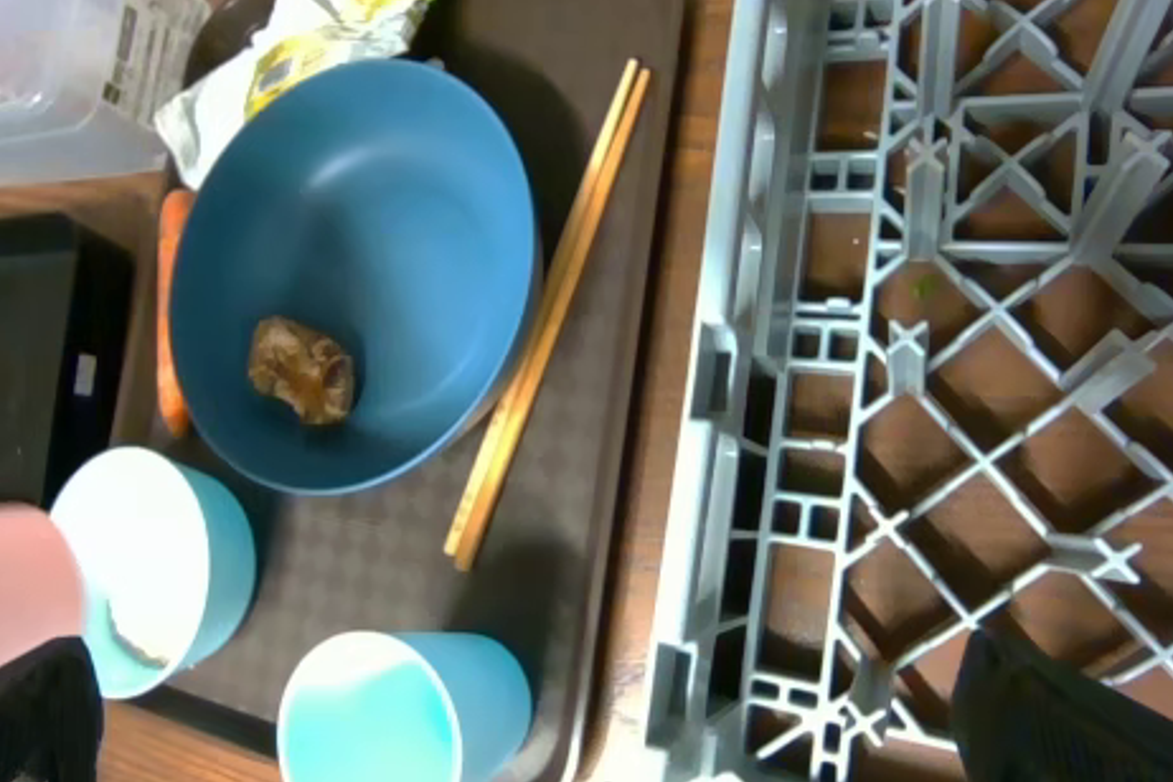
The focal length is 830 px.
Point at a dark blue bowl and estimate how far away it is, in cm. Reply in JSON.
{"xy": [359, 232], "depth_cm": 42.2}
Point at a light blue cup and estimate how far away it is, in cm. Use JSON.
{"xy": [404, 712], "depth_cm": 34.3}
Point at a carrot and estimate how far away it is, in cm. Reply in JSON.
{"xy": [178, 201], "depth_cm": 44.8}
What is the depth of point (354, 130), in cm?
40.8
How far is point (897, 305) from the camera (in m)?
0.314
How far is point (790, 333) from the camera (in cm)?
31.8
